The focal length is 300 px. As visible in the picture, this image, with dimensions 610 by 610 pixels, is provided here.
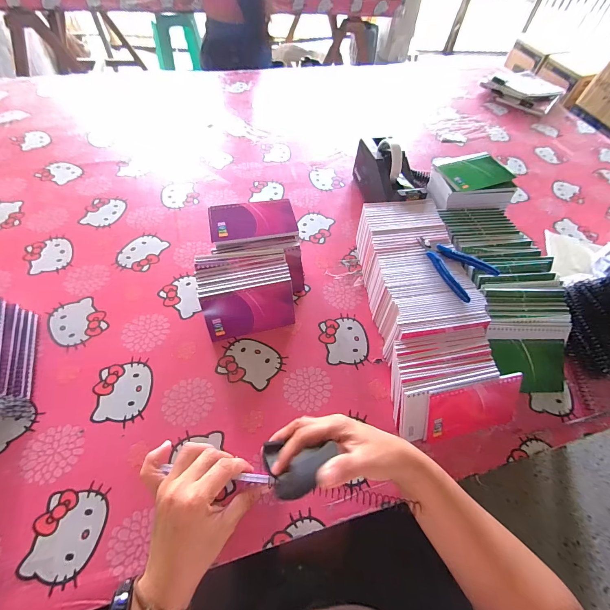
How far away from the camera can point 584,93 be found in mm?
1526

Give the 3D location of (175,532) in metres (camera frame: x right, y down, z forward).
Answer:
(-0.107, 0.189, 0.246)

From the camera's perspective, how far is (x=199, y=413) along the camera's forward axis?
0.40m

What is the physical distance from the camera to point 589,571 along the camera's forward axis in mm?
1000

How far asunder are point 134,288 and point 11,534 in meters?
0.32

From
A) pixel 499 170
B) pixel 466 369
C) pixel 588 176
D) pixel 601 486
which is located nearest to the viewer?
pixel 466 369

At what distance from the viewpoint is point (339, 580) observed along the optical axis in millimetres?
454

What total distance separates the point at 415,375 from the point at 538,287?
261 millimetres

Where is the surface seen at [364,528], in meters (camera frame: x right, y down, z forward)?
(0.094, 0.354, 0.471)

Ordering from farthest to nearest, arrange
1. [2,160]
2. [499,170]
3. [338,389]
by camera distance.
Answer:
[2,160], [499,170], [338,389]

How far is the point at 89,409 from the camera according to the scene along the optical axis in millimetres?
385

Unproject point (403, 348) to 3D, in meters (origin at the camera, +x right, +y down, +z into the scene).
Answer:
(0.128, 0.057, 0.386)

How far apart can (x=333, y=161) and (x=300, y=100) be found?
32.9cm

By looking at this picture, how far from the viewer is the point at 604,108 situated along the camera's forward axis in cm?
144.0

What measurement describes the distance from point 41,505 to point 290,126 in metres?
0.87

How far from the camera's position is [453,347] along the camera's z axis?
0.39 meters

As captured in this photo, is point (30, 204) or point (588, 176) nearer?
point (30, 204)

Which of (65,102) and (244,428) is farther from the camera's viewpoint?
(65,102)

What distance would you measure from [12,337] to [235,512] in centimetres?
37.4

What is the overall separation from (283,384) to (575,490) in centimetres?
137.9

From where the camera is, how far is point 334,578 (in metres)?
0.46

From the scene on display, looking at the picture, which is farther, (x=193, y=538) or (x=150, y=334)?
(x=150, y=334)

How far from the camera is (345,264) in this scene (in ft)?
1.80
